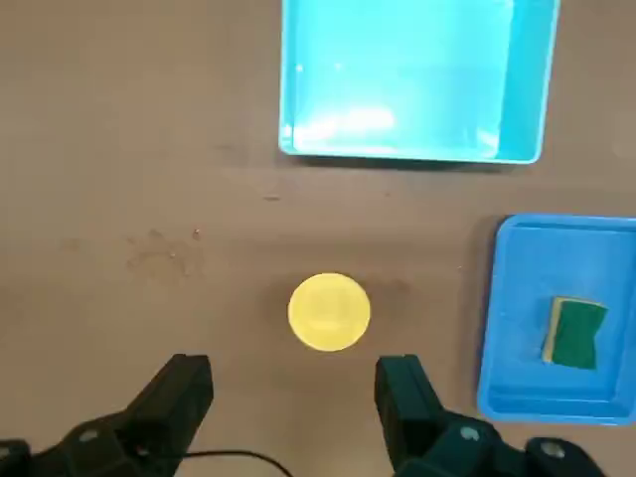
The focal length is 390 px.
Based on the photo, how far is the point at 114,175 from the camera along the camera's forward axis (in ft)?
1.893

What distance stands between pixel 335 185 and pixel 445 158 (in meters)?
0.166

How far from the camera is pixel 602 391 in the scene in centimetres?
62.4

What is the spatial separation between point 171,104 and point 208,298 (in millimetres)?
297

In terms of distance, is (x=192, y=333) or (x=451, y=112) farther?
(x=192, y=333)

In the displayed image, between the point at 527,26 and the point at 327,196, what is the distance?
1.132 feet

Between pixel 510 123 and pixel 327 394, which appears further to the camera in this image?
pixel 327 394

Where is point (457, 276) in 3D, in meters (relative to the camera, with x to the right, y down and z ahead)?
(0.212, 0.053, 0.597)

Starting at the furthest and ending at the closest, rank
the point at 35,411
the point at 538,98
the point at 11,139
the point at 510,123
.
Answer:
the point at 35,411 > the point at 11,139 > the point at 510,123 > the point at 538,98

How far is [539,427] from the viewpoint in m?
0.637

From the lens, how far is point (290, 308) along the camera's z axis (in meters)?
0.562

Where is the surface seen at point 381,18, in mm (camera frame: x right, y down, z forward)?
(84, -314, 534)

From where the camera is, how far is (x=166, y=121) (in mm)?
563

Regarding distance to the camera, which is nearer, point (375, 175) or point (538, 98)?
point (538, 98)

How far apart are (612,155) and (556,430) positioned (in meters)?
0.452

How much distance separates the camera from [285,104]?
1.603 feet

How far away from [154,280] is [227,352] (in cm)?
16.2

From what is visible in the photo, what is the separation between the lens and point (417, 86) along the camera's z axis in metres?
0.549

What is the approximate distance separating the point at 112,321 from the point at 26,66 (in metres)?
0.398

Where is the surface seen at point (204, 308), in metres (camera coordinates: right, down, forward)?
(-0.186, 0.105, 0.611)

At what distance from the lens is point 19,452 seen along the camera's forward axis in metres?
0.086

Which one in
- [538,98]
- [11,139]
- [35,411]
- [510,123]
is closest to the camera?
[538,98]

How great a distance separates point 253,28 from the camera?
0.540 metres
